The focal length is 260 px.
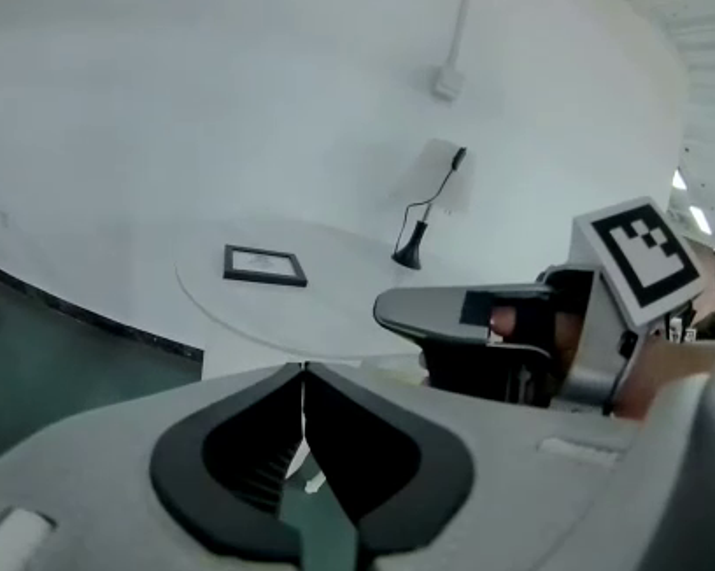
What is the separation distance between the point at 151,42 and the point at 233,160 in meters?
0.51

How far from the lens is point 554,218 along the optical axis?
108.1cm

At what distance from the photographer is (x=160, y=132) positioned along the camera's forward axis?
2.008 ft

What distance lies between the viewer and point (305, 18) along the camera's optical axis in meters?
0.55

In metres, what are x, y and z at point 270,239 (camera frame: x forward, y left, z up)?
(0.638, 0.219, 0.115)

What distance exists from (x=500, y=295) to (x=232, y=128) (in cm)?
85.6

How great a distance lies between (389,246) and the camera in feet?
3.09

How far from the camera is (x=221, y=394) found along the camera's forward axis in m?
0.08

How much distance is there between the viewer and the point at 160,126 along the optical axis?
0.60 meters

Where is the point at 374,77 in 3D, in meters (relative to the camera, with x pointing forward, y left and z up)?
(0.681, -0.077, 0.644)

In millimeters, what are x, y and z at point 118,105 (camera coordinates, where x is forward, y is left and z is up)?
(525, 787, 579)

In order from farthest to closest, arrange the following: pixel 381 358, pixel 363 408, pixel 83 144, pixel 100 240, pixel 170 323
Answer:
pixel 170 323, pixel 100 240, pixel 83 144, pixel 381 358, pixel 363 408

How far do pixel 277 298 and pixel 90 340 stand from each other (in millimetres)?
1164

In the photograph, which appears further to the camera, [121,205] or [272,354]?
[121,205]

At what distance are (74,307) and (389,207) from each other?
1490mm

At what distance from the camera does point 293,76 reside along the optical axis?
0.63 m

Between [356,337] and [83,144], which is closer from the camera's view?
[356,337]

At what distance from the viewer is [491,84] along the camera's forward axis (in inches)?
29.74

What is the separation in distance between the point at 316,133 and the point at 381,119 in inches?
8.59

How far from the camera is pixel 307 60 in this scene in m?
0.61

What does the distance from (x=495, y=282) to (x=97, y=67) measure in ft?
5.91

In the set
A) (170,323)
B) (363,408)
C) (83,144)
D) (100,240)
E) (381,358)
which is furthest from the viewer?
(170,323)

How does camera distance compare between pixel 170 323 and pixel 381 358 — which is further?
pixel 170 323
